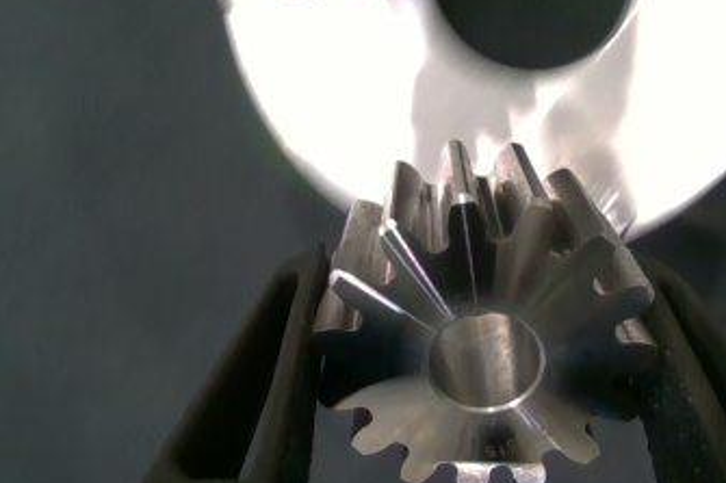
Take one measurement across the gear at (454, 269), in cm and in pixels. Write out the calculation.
Physical size ≈ 5.1 cm
Endpoints: (401, 163), (545, 452)
Size in pixels = sqrt((545 - 401)^2 + (452 - 163)^2) = 323 px
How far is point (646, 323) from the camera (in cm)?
10.3
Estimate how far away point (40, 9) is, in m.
0.173
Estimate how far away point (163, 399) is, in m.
0.212
